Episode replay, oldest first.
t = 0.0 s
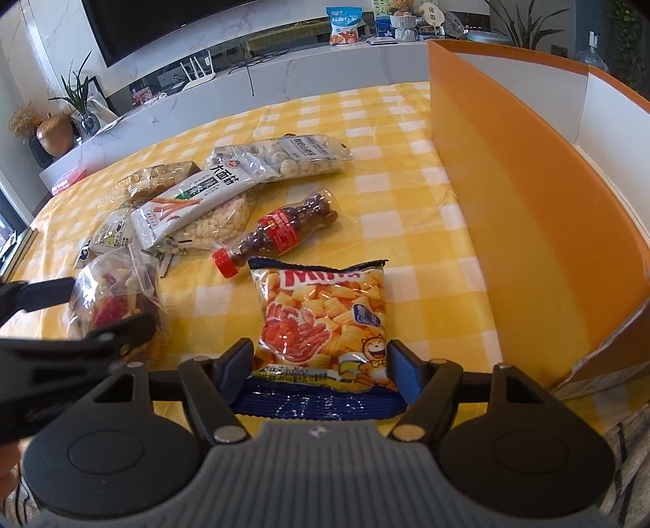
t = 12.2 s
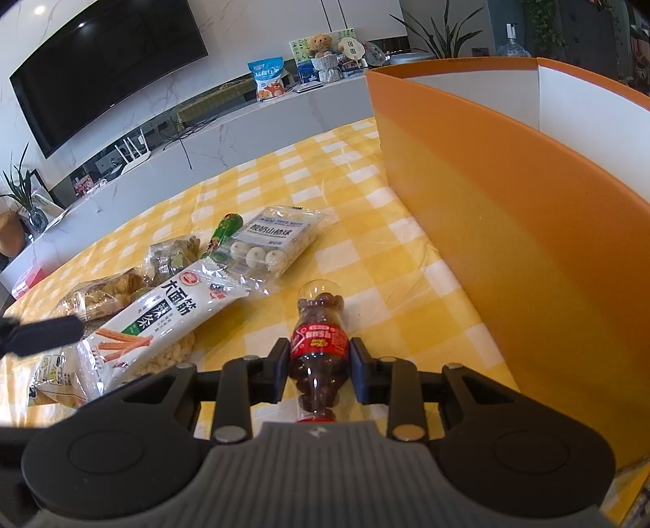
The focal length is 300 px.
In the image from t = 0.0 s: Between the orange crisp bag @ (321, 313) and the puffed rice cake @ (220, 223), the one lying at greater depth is the puffed rice cake.
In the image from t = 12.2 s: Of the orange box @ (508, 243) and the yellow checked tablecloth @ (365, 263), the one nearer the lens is the orange box.
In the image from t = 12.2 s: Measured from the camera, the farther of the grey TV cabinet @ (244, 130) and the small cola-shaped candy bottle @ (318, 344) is the grey TV cabinet.
